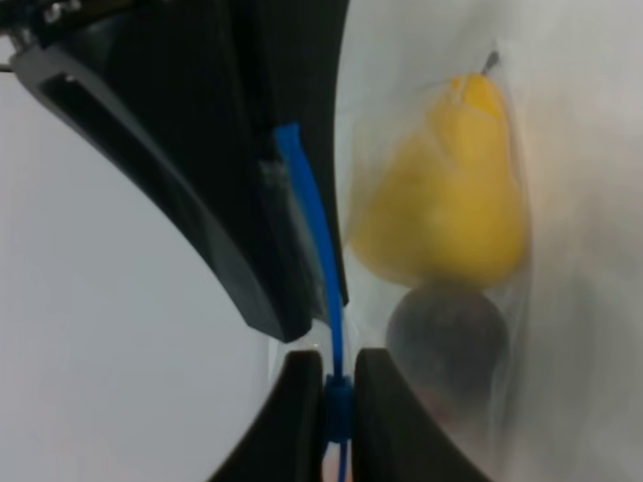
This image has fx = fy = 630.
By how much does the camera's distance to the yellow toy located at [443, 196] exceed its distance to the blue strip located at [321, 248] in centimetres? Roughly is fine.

9

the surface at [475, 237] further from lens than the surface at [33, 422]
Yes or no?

No

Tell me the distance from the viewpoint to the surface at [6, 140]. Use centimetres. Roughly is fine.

45

